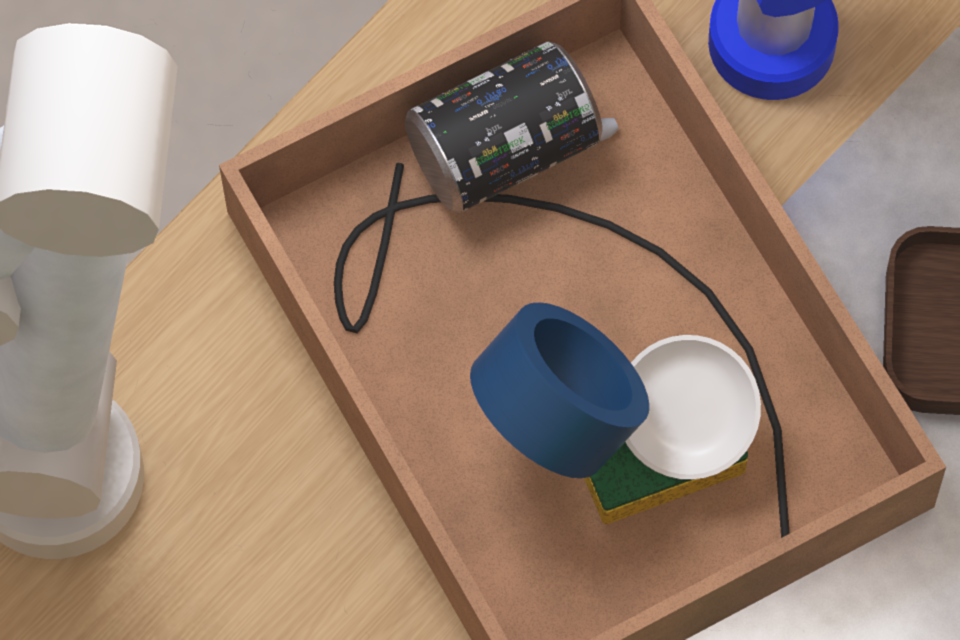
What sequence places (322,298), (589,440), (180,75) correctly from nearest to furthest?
(589,440), (322,298), (180,75)

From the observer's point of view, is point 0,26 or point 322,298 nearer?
point 322,298

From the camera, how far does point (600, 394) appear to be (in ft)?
7.901

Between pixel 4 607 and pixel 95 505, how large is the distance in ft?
0.373

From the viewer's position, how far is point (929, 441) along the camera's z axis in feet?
7.829

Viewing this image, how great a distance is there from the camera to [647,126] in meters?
2.549

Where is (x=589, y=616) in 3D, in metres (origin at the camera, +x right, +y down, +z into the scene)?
(0.069, 0.186, 2.421)

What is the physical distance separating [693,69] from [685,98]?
0.027 meters

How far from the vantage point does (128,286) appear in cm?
251.5

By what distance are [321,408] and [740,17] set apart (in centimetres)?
37.6

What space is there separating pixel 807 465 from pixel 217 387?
38.3 cm

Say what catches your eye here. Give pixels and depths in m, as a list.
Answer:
- can (504, 126): 2.459 m

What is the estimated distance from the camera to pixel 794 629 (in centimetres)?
242.0

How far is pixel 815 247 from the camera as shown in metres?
2.518

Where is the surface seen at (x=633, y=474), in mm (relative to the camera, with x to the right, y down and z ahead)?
(97, 97, 2422)

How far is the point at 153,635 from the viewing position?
2.425 metres

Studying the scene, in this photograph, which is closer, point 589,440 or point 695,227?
point 589,440

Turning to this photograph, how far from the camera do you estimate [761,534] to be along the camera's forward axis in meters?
2.440
